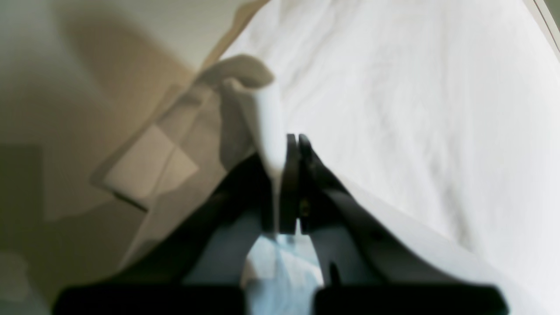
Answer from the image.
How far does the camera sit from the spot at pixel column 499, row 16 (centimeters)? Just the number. 23.5
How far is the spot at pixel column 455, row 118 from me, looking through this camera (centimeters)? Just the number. 18.6
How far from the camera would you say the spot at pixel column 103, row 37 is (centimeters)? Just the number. 10.4
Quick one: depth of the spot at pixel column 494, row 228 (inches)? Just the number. 7.3
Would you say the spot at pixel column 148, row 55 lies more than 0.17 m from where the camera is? Nope
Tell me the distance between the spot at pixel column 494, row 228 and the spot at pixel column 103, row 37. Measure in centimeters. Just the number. 28.2
